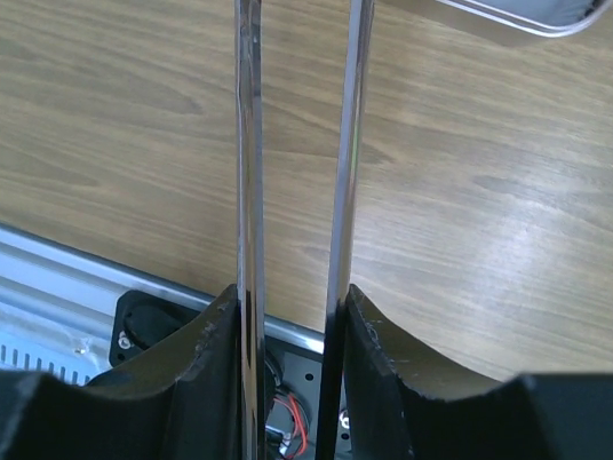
> So how far away from us is the spot at pixel (x=315, y=30) in this picture (cm)? Answer in JSON.
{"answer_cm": 25.7}
> Quick one: depth of the spot at pixel (x=128, y=302) (cm)? Answer in JSON.
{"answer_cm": 32.9}
> distance the spot at pixel (x=312, y=446) and the spot at pixel (x=315, y=30)
Report lengths in cm. Answer in JSON.
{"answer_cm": 29.1}
> Where along the depth axis is the spot at pixel (x=485, y=85), counting from the camera (cm)? Answer in JSON.
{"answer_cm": 25.3}
